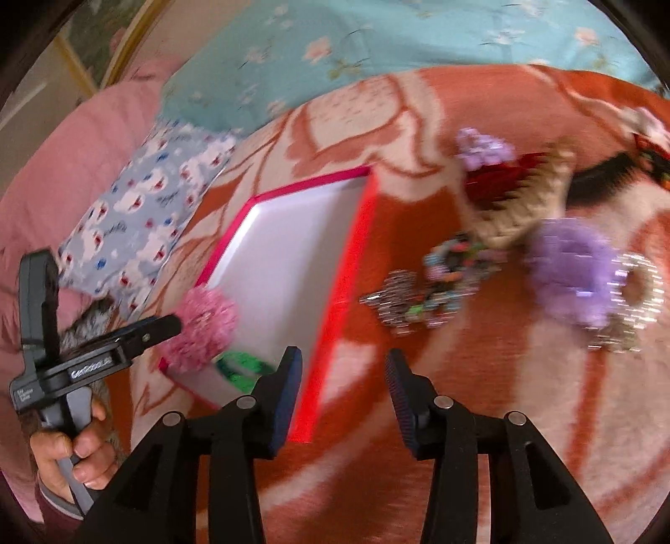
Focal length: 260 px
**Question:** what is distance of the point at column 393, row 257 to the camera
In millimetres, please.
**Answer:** 246 mm.

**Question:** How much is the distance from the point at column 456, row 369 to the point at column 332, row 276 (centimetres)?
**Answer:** 14.3 cm.

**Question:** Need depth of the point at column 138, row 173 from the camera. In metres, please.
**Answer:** 0.423 m.

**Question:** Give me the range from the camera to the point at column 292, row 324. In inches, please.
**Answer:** 9.1 in.

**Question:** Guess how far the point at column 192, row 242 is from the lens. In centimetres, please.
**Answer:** 46.2 cm.

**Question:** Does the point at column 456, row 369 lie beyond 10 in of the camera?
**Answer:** No.

